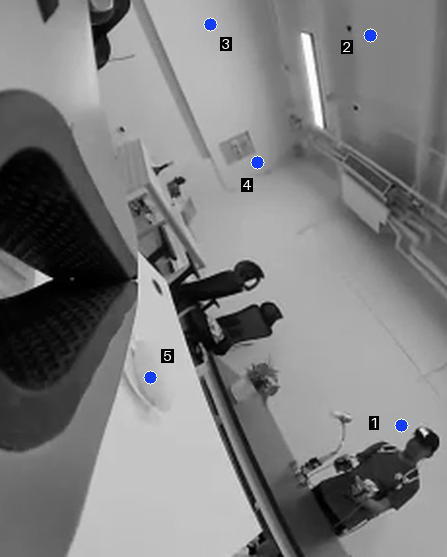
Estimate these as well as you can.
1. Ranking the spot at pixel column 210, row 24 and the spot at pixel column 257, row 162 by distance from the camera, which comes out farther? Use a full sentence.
Seen from the camera, of the spot at pixel column 210, row 24 and the spot at pixel column 257, row 162 the further one is the spot at pixel column 257, row 162.
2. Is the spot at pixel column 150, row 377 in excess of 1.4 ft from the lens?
yes
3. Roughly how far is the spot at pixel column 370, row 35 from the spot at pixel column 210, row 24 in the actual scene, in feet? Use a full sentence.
A straight line from the spot at pixel column 370, row 35 to the spot at pixel column 210, row 24 would be 7.6 ft long.
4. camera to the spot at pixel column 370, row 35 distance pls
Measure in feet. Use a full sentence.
As far as I can tell, the spot at pixel column 370, row 35 is 8.3 ft from the camera.
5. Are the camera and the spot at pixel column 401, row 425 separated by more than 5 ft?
yes
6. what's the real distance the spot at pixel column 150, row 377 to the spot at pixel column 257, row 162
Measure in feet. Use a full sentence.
The distance separating the spot at pixel column 150, row 377 and the spot at pixel column 257, row 162 is roughly 17.8 ft.
